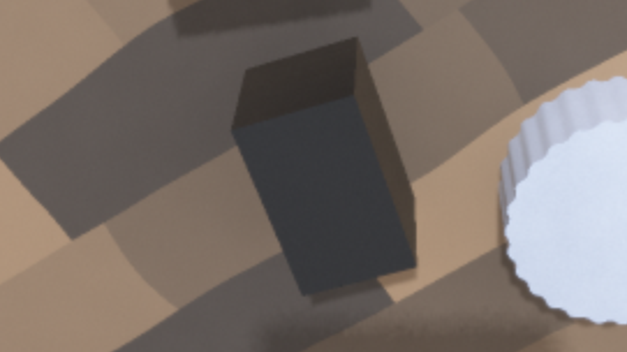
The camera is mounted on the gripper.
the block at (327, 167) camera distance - 24.3 cm.
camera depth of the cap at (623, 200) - 25.4 cm.
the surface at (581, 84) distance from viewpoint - 26.2 cm.
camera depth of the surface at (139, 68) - 26.6 cm.
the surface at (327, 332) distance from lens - 30.1 cm.
